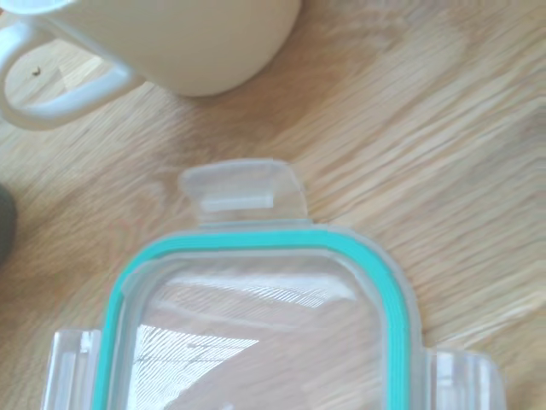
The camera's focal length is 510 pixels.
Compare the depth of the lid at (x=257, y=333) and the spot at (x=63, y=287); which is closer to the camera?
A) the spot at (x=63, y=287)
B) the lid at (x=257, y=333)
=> B
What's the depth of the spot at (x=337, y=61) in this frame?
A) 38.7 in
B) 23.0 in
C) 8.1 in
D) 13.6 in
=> C
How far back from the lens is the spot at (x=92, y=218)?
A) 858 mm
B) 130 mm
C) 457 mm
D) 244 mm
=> D
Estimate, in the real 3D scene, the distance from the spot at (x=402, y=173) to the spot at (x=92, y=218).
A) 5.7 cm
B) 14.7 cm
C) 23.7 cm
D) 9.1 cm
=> B
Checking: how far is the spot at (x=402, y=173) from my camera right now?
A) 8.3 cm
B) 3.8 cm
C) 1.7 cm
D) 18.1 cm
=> D
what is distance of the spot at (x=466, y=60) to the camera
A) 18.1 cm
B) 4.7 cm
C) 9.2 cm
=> A
